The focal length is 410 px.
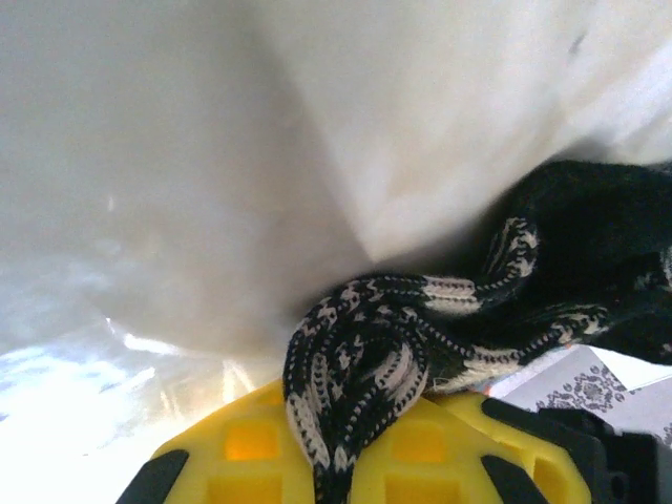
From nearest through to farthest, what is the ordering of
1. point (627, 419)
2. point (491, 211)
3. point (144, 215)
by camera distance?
point (144, 215), point (491, 211), point (627, 419)

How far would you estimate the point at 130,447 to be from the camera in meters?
0.09

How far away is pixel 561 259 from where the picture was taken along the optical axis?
0.311ft

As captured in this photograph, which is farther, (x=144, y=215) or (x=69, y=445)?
(x=69, y=445)

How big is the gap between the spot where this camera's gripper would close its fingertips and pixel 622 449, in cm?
10.4

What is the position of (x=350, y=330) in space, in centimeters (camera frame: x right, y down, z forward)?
(0.4, 1.4, 7.7)

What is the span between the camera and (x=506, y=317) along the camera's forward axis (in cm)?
9.3

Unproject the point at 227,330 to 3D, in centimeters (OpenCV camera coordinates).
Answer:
(-1.7, 1.3, 7.0)

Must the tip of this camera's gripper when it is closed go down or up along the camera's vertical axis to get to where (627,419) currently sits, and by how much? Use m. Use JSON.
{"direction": "down", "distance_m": 0.249}

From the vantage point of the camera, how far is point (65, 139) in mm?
33

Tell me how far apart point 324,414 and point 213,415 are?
21 millimetres

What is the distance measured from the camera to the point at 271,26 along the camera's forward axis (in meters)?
0.04

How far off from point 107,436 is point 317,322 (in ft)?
0.15

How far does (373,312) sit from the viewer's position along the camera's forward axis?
0.08m

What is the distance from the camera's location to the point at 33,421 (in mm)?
62

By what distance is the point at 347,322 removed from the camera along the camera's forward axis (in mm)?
77

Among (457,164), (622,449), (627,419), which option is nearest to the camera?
(457,164)

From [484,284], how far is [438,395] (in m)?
0.04

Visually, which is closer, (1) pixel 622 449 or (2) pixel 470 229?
(2) pixel 470 229

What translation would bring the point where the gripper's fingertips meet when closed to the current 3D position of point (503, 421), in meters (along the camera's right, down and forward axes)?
(0.048, 0.012, 0.022)

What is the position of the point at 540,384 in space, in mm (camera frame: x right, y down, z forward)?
(389, 238, 756)

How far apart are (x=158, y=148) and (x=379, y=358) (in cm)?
5.6

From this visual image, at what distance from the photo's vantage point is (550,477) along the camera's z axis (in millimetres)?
108

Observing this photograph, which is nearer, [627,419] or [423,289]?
[423,289]

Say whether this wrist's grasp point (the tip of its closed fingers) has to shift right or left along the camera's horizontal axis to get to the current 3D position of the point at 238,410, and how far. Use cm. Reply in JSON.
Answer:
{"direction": "left", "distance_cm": 1.8}

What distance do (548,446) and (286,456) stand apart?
0.274 feet

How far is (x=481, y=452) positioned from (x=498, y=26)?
5.9cm
